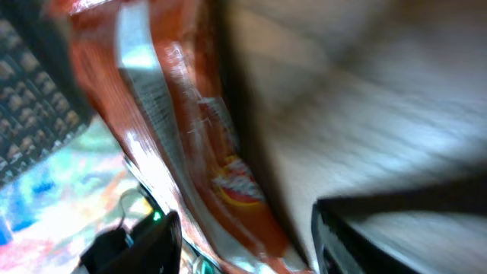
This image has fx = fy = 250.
The approach-axis offset between the TCP and the packet is 1.5 cm.
Pointing the fingers straight at the packet calls for a shift of 3.3 cm to the left and 6.1 cm up.
